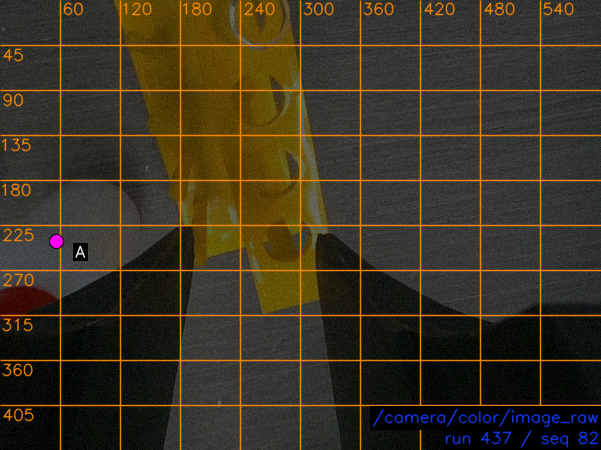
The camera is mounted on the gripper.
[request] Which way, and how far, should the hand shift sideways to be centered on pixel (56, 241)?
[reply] Probably 0.081 m to the left.
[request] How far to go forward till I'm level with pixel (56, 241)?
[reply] 0.011 m in the pointing direction.
